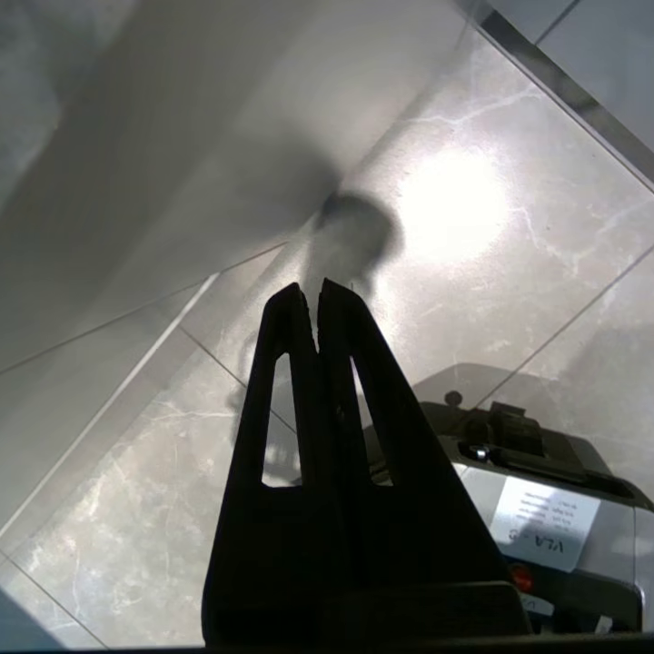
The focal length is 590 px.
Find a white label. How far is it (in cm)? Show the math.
Position in the image: (545, 516)
Endpoints: (495, 511), (586, 536)
Size in the image = √((586 − 495)² + (536 − 511)²) = 94 px
Real size ≈ 10.4 cm
Distance from the camera = focal length × real size ÷ size in the image = 590 × 10.4 ÷ 94 = 65.3 cm
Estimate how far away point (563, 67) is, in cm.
63.0
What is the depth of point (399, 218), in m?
0.853
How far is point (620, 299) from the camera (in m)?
0.818
